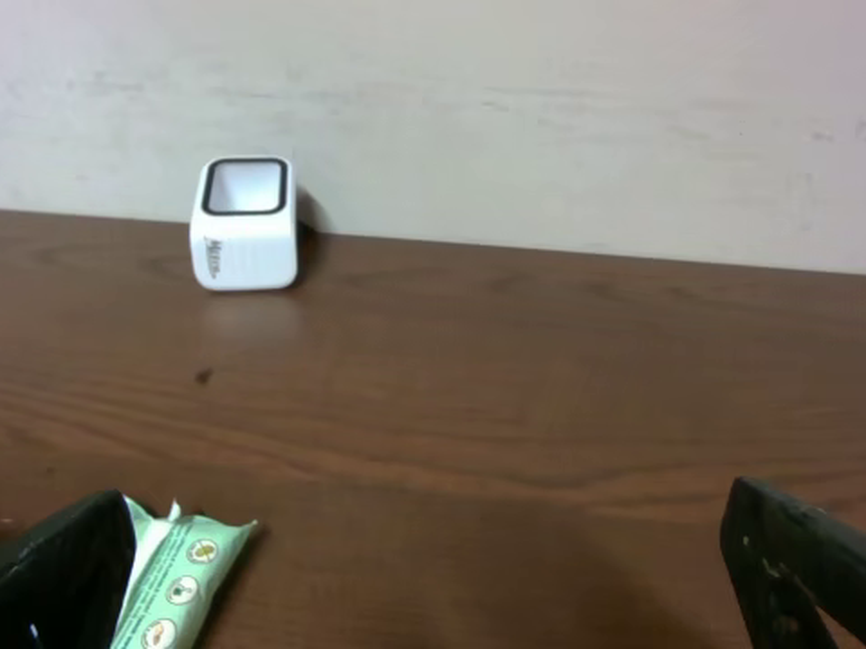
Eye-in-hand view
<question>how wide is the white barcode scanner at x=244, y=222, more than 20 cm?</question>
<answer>nope</answer>
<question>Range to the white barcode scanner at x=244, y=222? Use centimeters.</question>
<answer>about 48.7 cm</answer>
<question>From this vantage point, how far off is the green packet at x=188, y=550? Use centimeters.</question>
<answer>about 25.4 cm</answer>
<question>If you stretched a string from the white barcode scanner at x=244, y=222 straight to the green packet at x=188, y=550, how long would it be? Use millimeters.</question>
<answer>about 299 mm</answer>
